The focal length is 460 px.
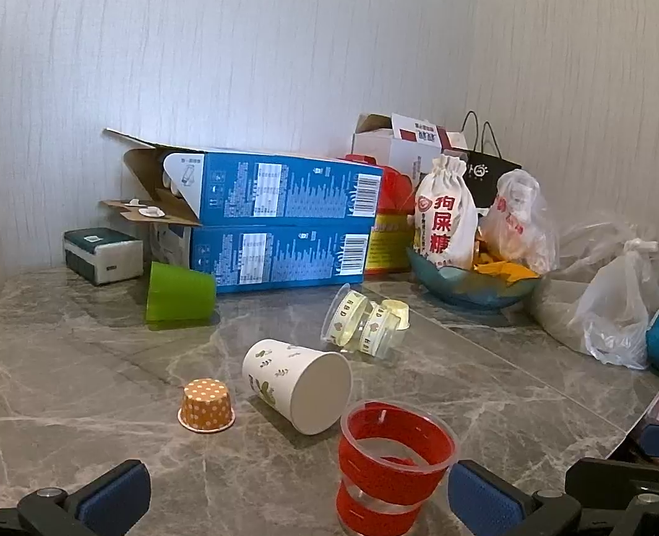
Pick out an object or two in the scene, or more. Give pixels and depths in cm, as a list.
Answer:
- green cup [180, 293]: 52.7 cm
- marble table [100, 390]: 38.1 cm
- white paper cup [298, 382]: 34.1 cm

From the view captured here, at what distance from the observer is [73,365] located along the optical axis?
41.4 centimetres

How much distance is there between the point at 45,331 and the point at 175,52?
543 millimetres

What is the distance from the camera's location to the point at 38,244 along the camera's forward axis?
0.687 metres

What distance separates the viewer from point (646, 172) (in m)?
0.839

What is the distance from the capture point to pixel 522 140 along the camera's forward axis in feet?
3.574

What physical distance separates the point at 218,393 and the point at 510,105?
3.538 ft

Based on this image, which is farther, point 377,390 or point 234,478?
point 377,390

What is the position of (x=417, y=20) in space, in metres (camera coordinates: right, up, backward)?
(0.226, 0.635, -1.041)

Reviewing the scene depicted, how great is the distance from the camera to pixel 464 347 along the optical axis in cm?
59.1

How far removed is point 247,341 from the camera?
524 millimetres

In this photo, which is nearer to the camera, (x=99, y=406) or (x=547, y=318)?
(x=99, y=406)

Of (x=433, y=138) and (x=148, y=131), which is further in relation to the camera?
(x=433, y=138)

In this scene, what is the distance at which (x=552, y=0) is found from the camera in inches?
37.39

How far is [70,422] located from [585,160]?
1.110m

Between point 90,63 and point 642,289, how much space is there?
1009 mm

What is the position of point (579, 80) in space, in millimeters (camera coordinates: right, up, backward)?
(600, 481, -940)

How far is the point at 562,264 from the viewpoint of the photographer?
0.746 meters
